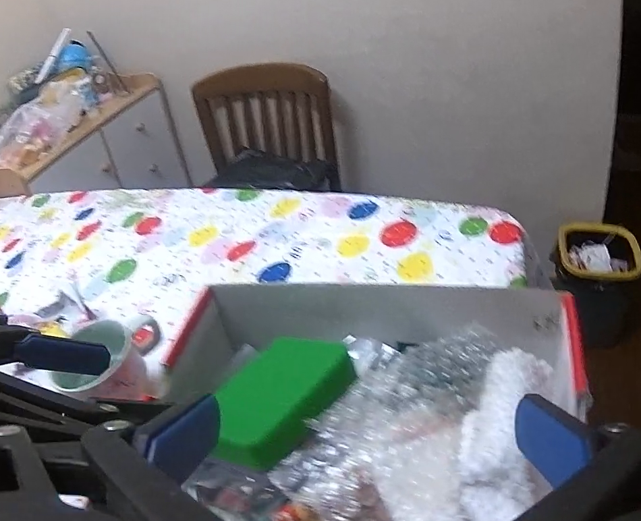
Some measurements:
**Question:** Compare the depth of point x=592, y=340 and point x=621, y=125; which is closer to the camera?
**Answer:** point x=592, y=340

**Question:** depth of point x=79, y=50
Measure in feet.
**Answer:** around 4.4 ft

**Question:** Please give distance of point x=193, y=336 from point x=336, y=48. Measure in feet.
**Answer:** around 3.4 ft

